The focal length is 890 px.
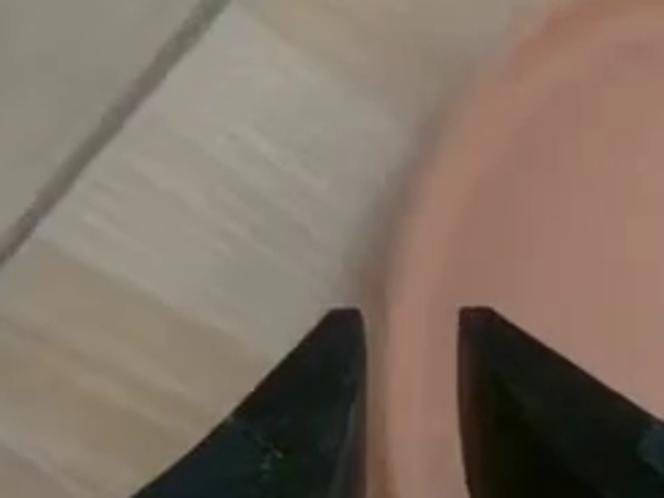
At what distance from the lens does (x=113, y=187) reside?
0.159m

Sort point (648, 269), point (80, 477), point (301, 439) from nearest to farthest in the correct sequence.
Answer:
1. point (301, 439)
2. point (80, 477)
3. point (648, 269)

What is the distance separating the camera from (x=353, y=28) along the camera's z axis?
0.586ft

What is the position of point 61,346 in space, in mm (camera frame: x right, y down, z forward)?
(-46, 16, 151)

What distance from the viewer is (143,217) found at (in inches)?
6.26

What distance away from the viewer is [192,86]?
16.7cm

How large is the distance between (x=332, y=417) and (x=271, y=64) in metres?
0.110

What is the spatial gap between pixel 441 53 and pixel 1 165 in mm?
102

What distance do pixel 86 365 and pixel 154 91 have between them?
52 mm

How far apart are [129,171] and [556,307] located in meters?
0.084

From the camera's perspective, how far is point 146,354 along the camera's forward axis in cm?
15.4

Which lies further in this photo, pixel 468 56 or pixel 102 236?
pixel 468 56

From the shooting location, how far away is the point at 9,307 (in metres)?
0.150

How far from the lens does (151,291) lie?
15.6cm

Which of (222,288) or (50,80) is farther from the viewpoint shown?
(50,80)

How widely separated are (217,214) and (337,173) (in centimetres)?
2.4

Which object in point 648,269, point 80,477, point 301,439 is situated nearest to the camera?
point 301,439

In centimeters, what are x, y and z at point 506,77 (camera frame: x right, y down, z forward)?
(3.4, -3.3, 16.8)

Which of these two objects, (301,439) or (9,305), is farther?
(9,305)

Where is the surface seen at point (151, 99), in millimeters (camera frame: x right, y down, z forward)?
(-34, -28, 165)

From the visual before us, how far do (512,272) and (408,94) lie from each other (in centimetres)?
4.1

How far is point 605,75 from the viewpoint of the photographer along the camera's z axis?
0.590 feet

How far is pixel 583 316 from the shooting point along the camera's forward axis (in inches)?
6.80
